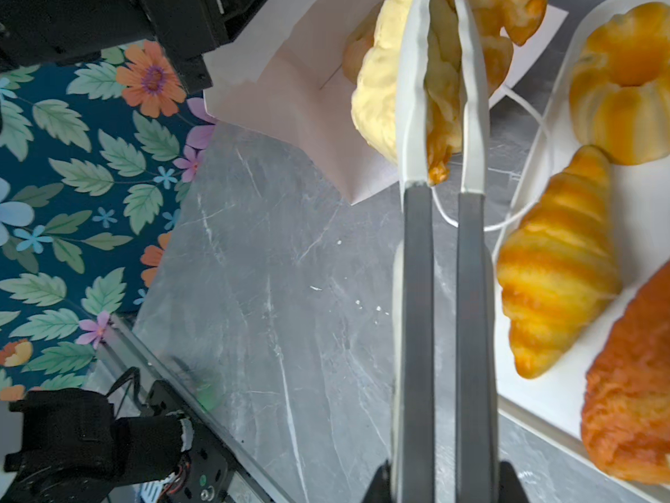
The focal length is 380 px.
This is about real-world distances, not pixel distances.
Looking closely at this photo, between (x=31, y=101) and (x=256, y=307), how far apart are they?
1.359 feet

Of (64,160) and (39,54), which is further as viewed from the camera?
(64,160)

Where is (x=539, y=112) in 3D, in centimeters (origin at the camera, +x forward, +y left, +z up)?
(28.6, -16.8, 10.9)

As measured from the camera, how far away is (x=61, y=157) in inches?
26.50

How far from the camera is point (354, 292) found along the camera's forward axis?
37.9 cm

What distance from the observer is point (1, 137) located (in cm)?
63.6

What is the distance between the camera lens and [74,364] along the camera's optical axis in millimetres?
741

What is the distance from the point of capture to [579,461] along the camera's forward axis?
0.202 m

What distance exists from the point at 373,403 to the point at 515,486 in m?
0.268

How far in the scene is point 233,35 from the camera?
234mm

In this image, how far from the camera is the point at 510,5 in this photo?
151mm

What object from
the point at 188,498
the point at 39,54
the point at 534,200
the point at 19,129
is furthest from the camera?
the point at 19,129

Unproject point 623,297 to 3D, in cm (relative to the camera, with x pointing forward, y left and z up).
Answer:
(20.4, -18.4, -2.8)

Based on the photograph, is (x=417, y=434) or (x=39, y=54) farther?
(x=39, y=54)

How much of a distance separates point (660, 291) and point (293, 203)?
0.401 m

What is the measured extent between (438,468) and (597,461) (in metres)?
0.123

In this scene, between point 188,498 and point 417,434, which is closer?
point 417,434

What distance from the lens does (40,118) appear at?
2.136 feet

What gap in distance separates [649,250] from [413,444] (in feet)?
0.733

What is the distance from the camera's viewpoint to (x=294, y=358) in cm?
41.4

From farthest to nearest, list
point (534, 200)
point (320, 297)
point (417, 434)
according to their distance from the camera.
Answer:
point (320, 297), point (534, 200), point (417, 434)

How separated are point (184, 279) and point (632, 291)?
0.575 metres

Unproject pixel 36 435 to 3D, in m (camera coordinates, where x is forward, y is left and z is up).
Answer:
(0.391, 0.235, -0.144)
